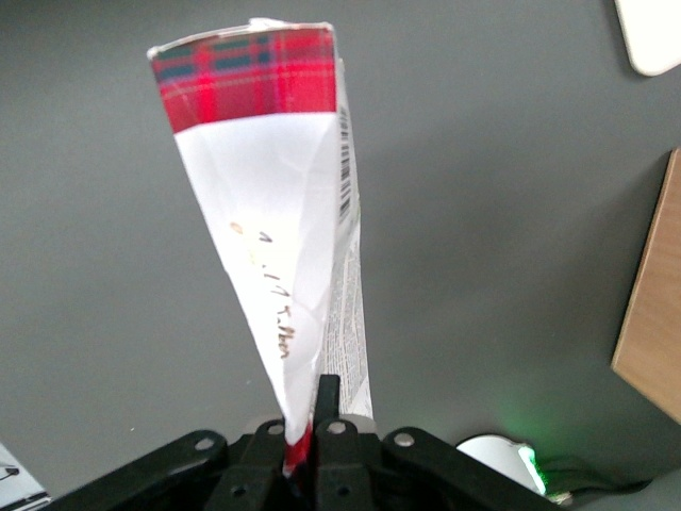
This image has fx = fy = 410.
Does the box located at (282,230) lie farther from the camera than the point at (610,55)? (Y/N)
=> N
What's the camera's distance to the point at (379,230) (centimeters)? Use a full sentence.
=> The point at (379,230) appears at a camera distance of 57.9 cm.
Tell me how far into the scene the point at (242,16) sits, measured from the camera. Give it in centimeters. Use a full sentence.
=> The camera is separated from the point at (242,16) by 48.3 cm.
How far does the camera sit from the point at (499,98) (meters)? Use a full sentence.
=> The point at (499,98) is at a depth of 0.535 m.
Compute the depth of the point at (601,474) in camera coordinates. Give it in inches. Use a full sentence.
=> From the viewpoint of this photo, the point at (601,474) is 30.0 in away.
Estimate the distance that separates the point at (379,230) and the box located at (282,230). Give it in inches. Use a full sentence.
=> A string stretched from the point at (379,230) to the box located at (282,230) would measure 18.8 in.
